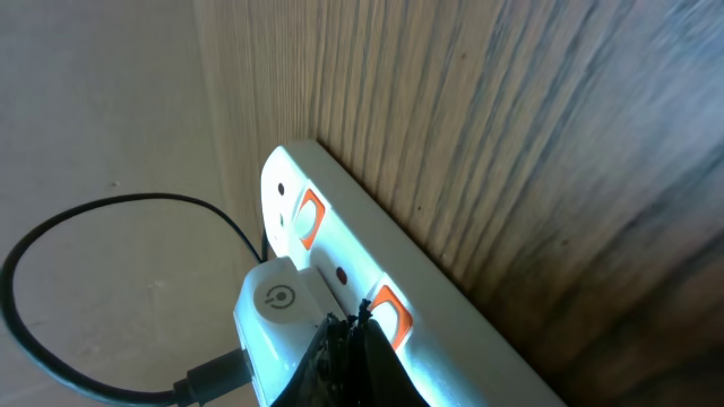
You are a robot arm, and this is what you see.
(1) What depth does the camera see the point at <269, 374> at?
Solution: 11.0cm.
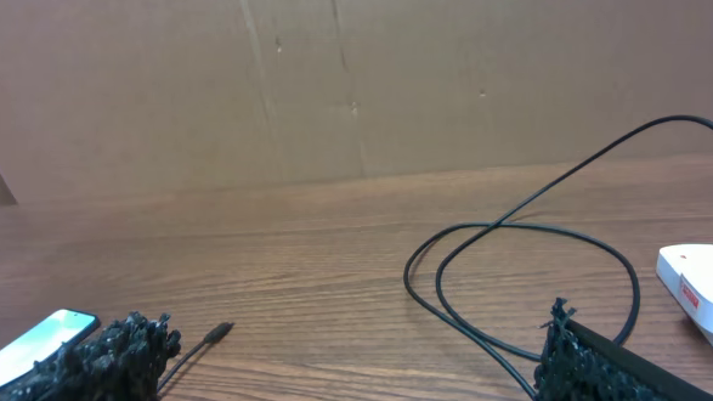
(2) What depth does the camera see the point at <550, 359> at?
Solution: 9.4cm.
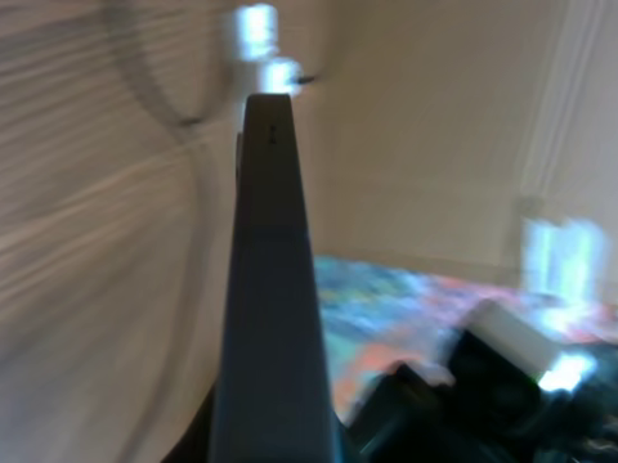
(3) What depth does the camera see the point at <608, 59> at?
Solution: 74.4cm.
